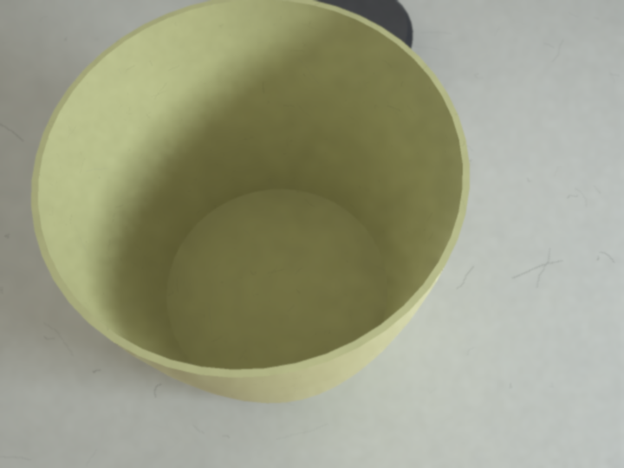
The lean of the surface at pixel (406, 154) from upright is 6 deg.
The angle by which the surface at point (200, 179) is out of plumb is 9 deg.
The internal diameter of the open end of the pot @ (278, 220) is 0.15 metres.
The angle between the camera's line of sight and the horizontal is 65 deg.
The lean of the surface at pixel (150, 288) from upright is 10 deg.
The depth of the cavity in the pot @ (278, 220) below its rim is 0.14 metres.
